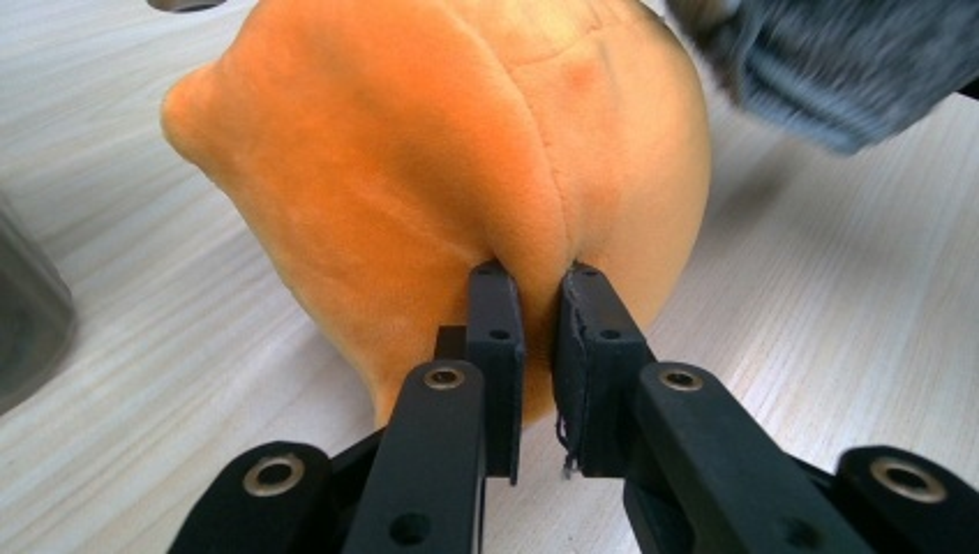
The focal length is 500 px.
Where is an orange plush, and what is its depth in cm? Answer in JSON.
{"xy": [426, 137], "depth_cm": 9.2}
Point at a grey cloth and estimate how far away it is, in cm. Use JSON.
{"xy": [841, 68], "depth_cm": 13.8}
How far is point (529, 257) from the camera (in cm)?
9.4
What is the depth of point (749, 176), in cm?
23.6
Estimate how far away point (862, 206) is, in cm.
22.8
